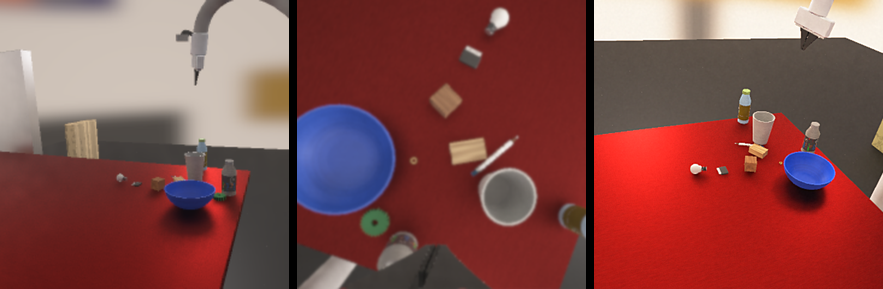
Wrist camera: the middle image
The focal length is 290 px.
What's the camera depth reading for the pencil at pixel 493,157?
Roughly 0.532 metres from the viewpoint.
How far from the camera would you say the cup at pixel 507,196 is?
The camera is 0.529 metres from the cup at pixel 507,196.
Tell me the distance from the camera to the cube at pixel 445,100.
Approximately 0.503 metres.
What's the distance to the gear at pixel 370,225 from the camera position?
Looks like 0.517 metres.
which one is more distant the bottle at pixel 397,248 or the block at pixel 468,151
It's the block.
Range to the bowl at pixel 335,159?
Close to 0.530 metres.
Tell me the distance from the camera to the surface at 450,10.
About 0.550 metres.
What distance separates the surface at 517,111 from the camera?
About 0.544 metres from the camera.
